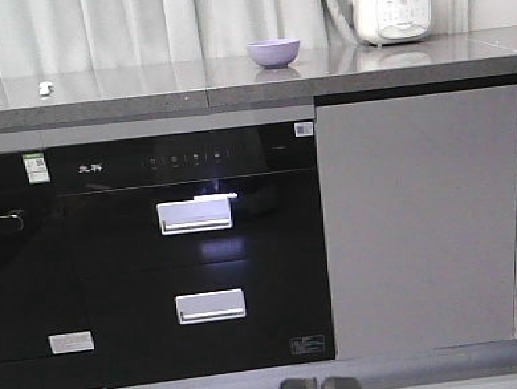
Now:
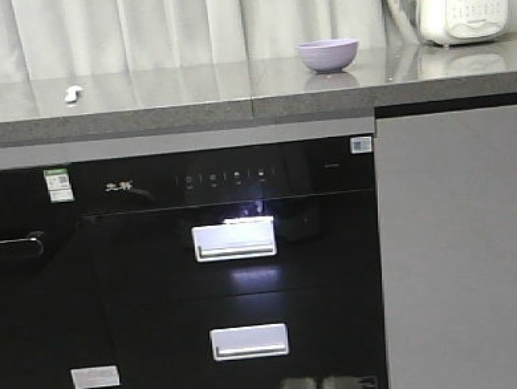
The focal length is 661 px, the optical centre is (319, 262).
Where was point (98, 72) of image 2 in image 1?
[65, 70]
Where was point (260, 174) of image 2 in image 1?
[216, 156]
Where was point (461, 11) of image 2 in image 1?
[391, 14]
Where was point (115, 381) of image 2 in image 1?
[90, 345]
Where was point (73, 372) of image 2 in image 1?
[51, 338]
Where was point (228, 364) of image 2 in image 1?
[192, 327]
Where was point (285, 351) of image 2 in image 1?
[242, 314]
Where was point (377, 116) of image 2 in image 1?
[316, 104]
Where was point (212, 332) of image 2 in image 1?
[177, 298]
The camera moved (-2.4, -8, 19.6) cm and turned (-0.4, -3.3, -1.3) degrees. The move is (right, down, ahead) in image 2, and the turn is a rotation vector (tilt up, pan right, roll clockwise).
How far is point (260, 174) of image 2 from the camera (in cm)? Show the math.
Same point in image 1: (216, 156)
Lens distortion: small
With the camera's turn undone = (216, 156) rotated by (0.4, 3.3, 1.3) degrees = (257, 150)
Disparity in y = 150 - 174 = -24 px
Pixels from centre = 150 - 262 = -112 px
Depth = (focal length × move down - pixels from centre × move ahead) / disparity = (661 × (-8) - (-112) × 19.6) / (-24) = (-5288 - (-2195.2)) / (-24) = -3092.8 / (-24) = 128.9 cm
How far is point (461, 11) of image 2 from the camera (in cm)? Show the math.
Same point in image 1: (391, 14)
Lens distortion: small
With the camera's turn undone = (391, 14) rotated by (0.4, 3.3, 1.3) degrees = (436, 9)
Disparity in x = 436 - 461 = -25 px
Pixels from centre = 436 - 319 = 117 px
Depth = (focal length × move right - pixels from centre × move ahead) / disparity = (661 × (-2.4) - 117 × 19.6) / (-25) = (-1586.4 - 2293.2) / (-25) = -3879.6 / (-25) = 155.2 cm
